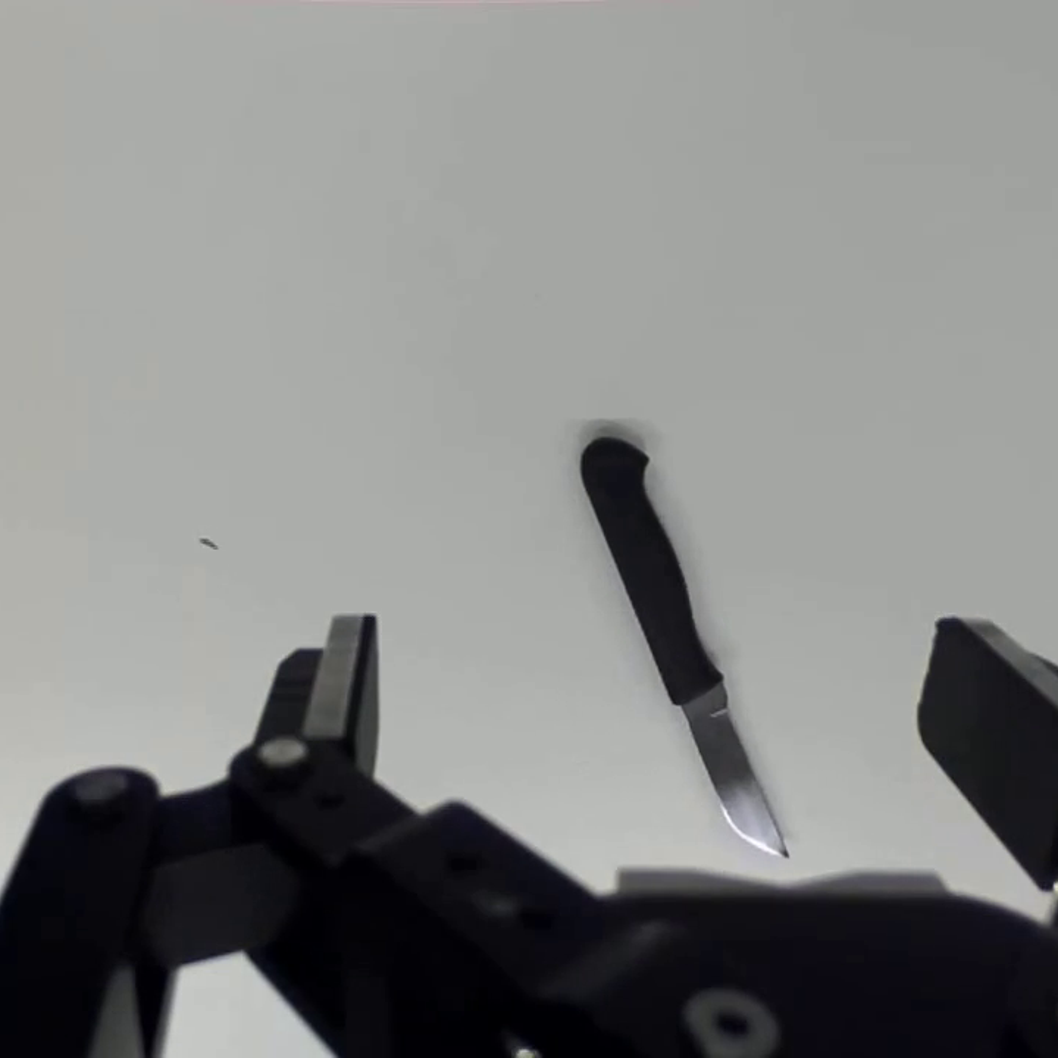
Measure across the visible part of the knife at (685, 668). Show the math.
True size ≈ 16.6 cm
Edge pixels: (602, 434), (747, 841)
Size in the image = sqrt((747 - 602)^2 + (841 - 434)^2) = 432 px
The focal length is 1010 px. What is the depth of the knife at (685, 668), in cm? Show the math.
Distance from the camera = focal length * true size / size in the image = 1010 * 16.6 / 432 = 38.8 cm
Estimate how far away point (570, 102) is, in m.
0.34
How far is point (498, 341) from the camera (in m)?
0.36
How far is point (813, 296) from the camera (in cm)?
34.8
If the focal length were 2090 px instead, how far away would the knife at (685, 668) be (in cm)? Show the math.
Distance from the camera = focal length * true size / size in the image = 2090 * 16.6 / 432 = 80.3 cm
